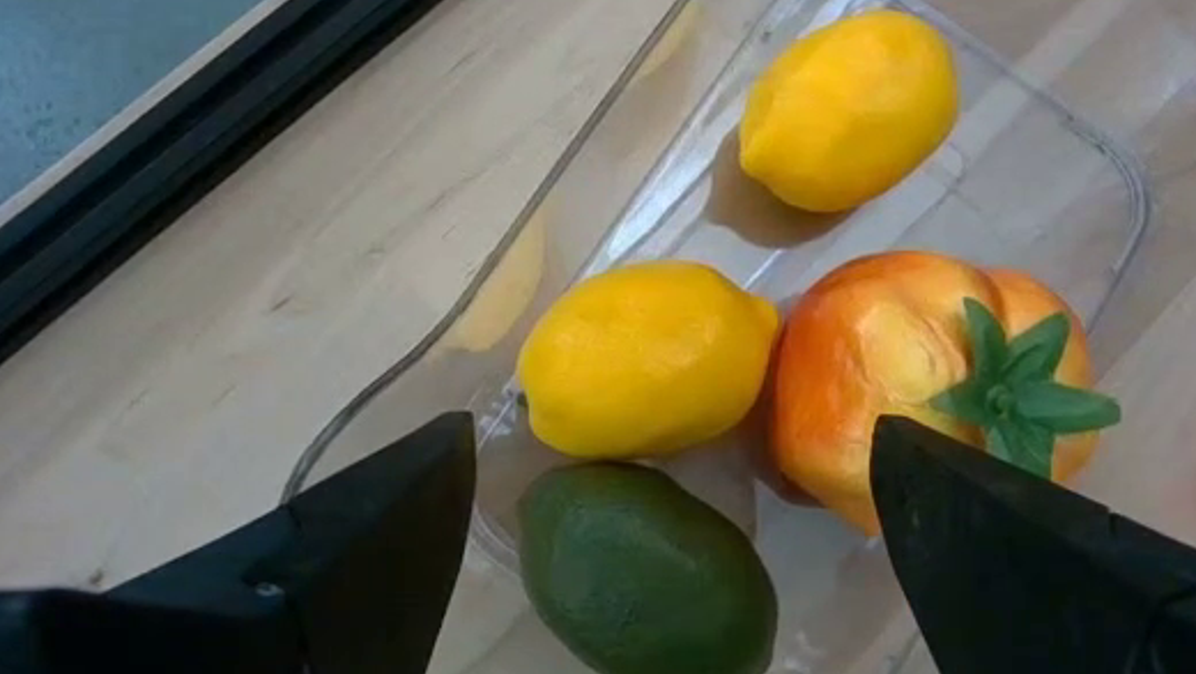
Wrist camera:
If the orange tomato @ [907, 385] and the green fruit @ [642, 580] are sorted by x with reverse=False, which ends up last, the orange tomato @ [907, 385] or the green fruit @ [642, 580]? the orange tomato
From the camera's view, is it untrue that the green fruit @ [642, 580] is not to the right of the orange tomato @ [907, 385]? no
